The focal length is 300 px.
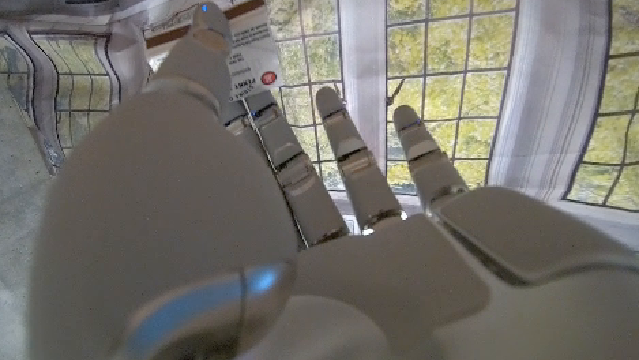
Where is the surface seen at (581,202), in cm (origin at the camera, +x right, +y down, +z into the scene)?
(41.1, 3.1, 52.4)

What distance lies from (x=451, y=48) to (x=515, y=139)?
168 millimetres

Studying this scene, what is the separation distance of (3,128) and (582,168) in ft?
3.851

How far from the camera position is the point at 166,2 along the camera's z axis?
490mm

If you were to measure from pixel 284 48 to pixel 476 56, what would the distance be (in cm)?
27.1

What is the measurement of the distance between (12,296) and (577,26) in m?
1.218

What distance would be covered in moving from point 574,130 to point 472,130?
0.429ft

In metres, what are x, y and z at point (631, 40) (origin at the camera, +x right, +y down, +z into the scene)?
(0.401, -0.168, 0.426)

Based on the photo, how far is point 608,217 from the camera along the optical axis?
0.525 meters

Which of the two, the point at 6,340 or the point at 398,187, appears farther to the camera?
the point at 6,340

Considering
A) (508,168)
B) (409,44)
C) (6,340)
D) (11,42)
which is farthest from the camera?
(6,340)

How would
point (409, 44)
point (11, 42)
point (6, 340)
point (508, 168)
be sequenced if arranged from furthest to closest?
1. point (6, 340)
2. point (11, 42)
3. point (508, 168)
4. point (409, 44)

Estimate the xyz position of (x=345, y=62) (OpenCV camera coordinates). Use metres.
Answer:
(0.037, -0.164, 0.456)

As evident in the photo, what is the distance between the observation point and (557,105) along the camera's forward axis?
1.489ft

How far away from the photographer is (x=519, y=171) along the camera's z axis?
51.3 centimetres

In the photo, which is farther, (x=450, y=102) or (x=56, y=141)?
(x=56, y=141)

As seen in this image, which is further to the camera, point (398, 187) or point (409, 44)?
point (398, 187)

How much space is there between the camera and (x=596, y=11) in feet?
1.361

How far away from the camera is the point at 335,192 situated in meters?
0.593

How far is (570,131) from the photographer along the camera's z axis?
1.535 feet

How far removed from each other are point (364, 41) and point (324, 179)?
236 mm

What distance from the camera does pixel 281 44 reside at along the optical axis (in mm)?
450

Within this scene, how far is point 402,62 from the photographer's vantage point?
1.470 ft
